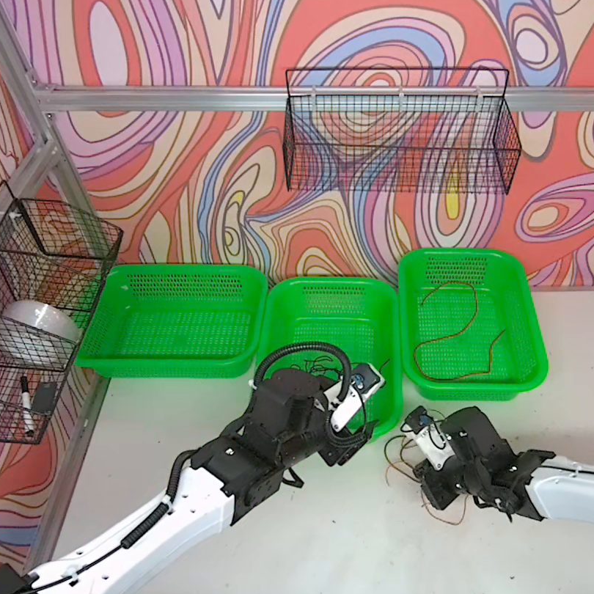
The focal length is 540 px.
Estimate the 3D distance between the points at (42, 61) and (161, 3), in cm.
22.6
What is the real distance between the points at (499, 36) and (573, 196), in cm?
36.2
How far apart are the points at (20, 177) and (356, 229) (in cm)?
61.5
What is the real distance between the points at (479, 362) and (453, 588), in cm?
44.6
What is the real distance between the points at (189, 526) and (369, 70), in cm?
78.4
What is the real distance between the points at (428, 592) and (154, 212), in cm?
88.9
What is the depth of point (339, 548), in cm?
87.2
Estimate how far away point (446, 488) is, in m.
0.806
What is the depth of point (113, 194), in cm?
106.9
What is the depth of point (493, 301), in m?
1.220
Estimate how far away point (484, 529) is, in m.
0.889
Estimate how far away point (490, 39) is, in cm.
88.6
